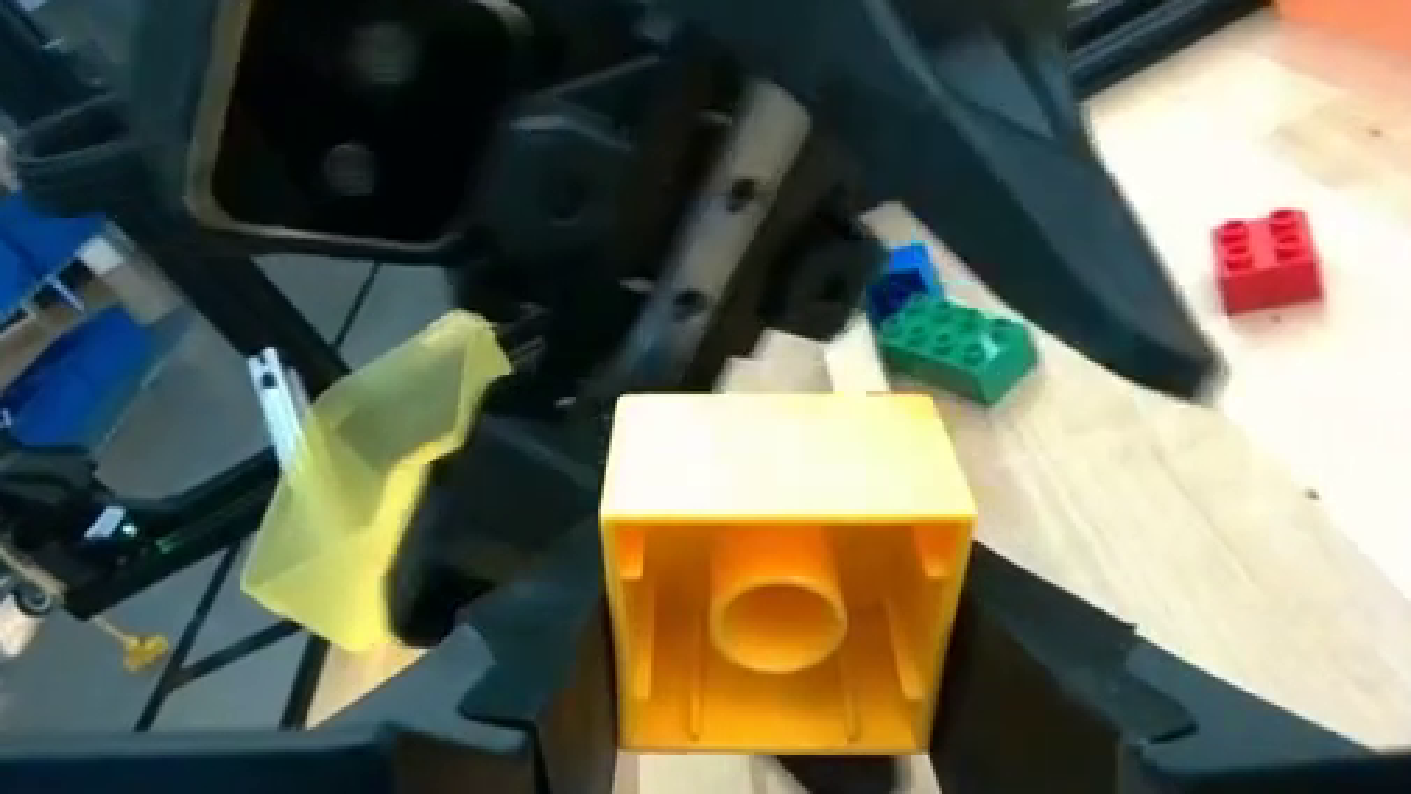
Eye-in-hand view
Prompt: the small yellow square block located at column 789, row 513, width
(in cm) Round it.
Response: 3 cm.

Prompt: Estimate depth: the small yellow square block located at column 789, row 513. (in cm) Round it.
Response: 8 cm.

